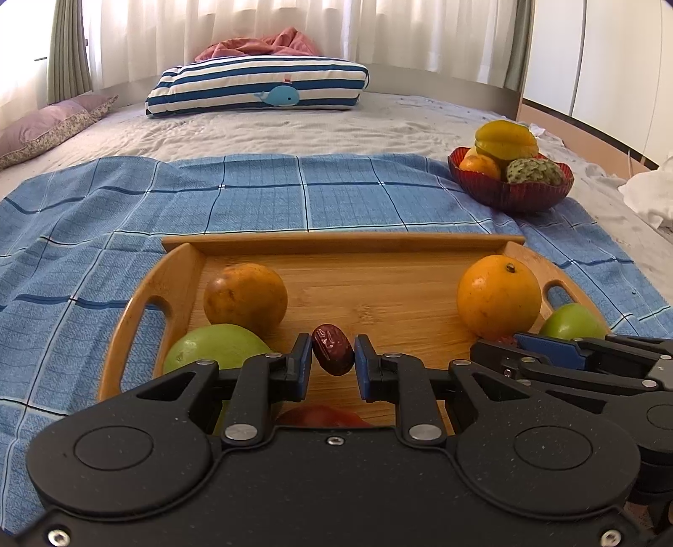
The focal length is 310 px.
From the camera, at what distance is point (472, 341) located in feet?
0.709

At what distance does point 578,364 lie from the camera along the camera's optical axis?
0.424ft

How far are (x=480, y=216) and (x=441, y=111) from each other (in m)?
0.878

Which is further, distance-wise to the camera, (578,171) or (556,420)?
(578,171)

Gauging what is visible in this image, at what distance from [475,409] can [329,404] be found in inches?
4.77

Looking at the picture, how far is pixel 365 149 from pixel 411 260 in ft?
1.187

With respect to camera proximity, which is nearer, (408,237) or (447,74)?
(408,237)

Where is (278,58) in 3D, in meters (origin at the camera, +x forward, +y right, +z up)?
(0.840, -0.186, 0.666)

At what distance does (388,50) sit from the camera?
4.020 ft

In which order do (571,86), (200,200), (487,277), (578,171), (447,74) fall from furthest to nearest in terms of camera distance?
(447,74) > (571,86) > (578,171) > (200,200) > (487,277)

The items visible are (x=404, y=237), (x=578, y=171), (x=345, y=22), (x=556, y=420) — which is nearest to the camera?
(x=556, y=420)

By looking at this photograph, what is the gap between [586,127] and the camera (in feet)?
2.833

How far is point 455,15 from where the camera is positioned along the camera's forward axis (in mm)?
1103

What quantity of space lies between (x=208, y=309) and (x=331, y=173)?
0.316m

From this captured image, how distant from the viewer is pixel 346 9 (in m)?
1.078

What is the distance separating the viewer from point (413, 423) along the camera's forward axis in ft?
0.208

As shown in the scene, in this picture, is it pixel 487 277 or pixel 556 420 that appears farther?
pixel 487 277

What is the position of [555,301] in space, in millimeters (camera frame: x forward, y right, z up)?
(248, 211, -34)

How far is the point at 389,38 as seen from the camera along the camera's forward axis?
1.195m

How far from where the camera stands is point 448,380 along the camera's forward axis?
0.093 m

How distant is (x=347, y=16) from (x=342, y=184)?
123.0 cm

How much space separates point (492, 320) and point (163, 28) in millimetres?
1642

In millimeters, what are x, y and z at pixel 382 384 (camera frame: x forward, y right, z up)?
(96, 15, -39)
